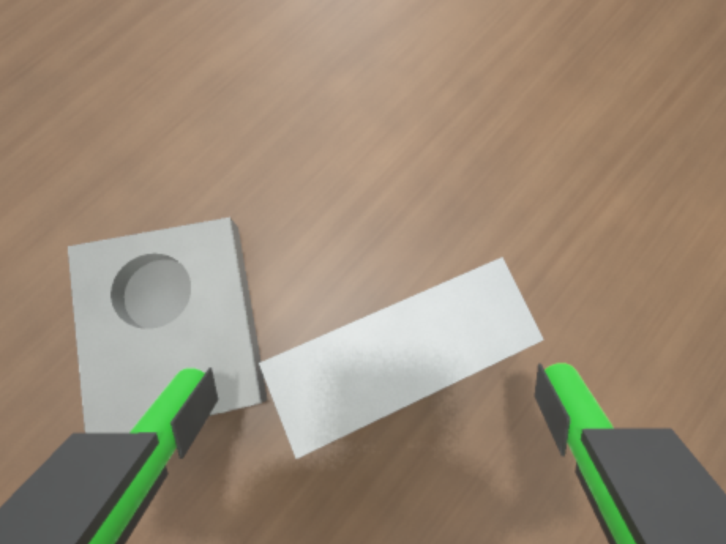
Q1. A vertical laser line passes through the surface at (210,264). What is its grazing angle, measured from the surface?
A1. 90 deg

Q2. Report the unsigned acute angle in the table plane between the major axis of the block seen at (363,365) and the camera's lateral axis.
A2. 23 deg

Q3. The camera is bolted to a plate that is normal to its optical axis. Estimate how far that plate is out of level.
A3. 12 deg

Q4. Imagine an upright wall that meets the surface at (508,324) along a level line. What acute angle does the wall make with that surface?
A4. 90 deg

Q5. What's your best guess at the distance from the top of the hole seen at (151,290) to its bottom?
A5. 1 cm

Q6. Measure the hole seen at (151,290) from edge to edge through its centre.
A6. 3 cm

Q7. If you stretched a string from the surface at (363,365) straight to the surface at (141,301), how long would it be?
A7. 10 cm

